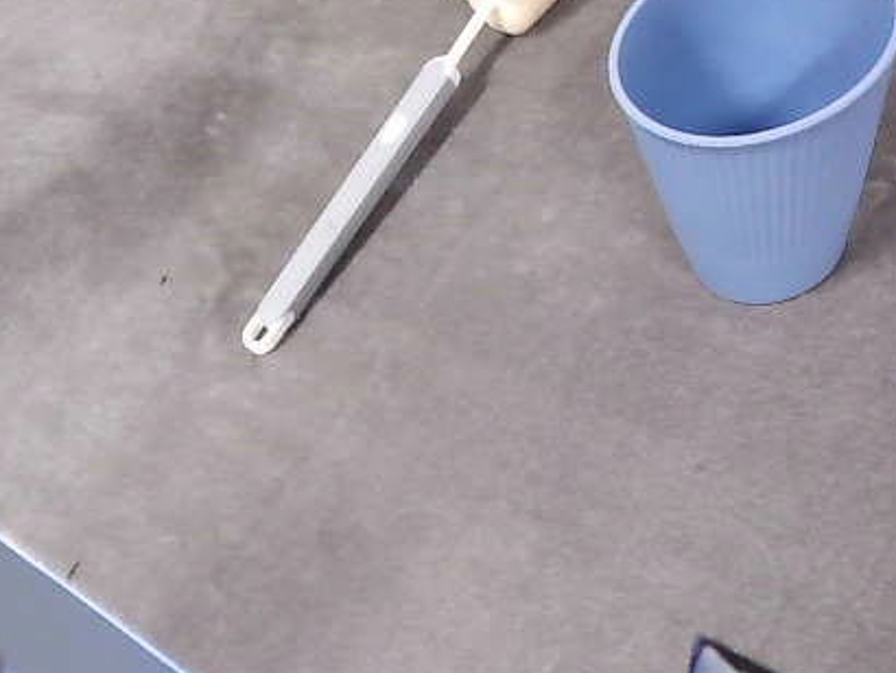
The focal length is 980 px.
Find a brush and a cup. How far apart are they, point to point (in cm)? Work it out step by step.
Brush: at (355, 202), depth ≈ 45.2 cm
Cup: at (759, 114), depth ≈ 35.5 cm
Gap in the image plane ≈ 14.4 cm
Depth gap = 45.2 − 35.5 = 9.7 cm
Total distance = √(gap in the image plane² + depth gap²) = √(14.4² + 9.7²) = 17.4 cm
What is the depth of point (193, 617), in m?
0.419
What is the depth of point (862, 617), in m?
0.319
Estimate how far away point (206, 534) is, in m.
0.433
